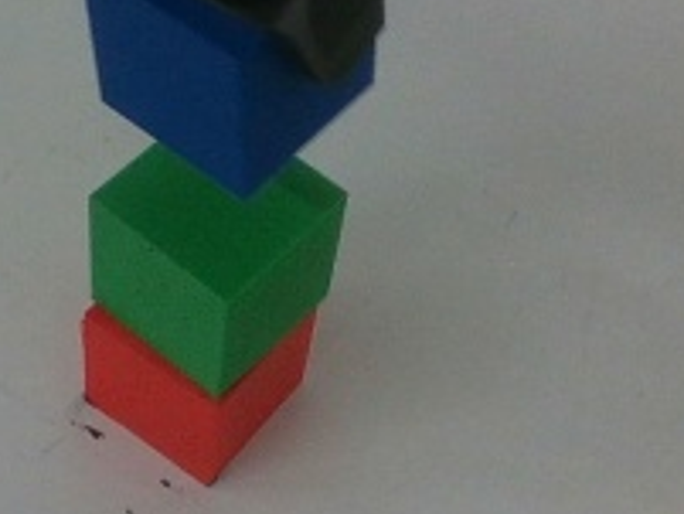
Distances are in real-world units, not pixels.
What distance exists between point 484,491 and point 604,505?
0.037m

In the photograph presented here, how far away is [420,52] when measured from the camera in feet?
1.967

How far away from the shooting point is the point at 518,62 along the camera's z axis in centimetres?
60.4

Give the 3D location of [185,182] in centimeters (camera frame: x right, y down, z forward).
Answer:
(-4.1, -2.0, 40.2)

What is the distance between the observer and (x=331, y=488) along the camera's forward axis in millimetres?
478

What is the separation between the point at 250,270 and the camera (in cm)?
39.0

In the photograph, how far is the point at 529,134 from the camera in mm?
582

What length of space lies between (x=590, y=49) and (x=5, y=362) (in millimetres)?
267

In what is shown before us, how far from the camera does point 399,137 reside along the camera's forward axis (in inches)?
22.43

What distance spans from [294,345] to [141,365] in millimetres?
46

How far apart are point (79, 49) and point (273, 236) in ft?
0.667

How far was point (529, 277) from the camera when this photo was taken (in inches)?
21.30

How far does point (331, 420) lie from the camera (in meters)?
0.493

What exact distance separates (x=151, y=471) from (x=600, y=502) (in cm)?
13.9

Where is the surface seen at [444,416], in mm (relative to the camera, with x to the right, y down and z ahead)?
(32, 51, 501)

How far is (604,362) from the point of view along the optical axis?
1.724 ft

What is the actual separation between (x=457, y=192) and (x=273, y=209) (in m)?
0.168

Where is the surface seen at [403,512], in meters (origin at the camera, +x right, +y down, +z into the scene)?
(0.018, 0.078, 0.478)
